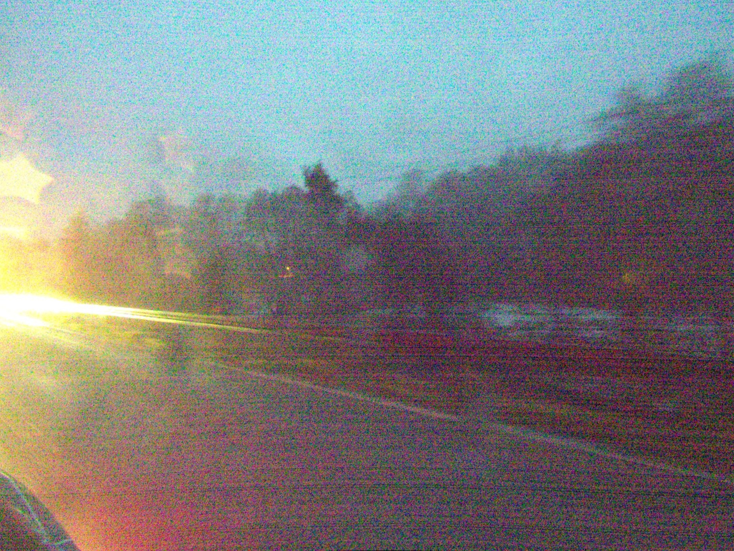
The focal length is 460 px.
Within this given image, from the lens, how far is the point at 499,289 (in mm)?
35338

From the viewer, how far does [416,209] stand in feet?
139

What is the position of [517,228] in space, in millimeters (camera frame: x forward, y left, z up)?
(42986, -14425, 4302)

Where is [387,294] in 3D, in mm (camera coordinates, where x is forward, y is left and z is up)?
(44948, -2127, -1807)

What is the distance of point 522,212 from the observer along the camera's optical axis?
4060 centimetres

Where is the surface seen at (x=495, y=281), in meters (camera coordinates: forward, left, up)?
(36.81, -10.50, -0.46)

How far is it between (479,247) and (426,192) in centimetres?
715

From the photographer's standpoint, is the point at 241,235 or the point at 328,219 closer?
the point at 328,219

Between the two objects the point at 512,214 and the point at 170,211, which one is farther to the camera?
the point at 170,211

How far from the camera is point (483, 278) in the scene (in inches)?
1452

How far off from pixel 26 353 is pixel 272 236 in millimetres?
61745

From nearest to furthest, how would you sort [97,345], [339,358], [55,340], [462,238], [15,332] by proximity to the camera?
[97,345] → [55,340] → [15,332] → [339,358] → [462,238]

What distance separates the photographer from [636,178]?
71.3ft

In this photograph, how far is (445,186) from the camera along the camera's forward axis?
40.8 m

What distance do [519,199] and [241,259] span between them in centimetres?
5280

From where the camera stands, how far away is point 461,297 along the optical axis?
1344 inches

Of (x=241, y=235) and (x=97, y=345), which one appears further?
(x=241, y=235)

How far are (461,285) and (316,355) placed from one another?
1565 cm

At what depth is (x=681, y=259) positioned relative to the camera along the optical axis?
1908 centimetres

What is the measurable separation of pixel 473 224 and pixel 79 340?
118 feet

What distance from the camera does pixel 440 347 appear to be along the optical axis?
43.7 m

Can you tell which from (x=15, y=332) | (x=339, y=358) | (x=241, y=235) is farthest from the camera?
(x=241, y=235)

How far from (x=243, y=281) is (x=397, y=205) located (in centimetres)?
3992
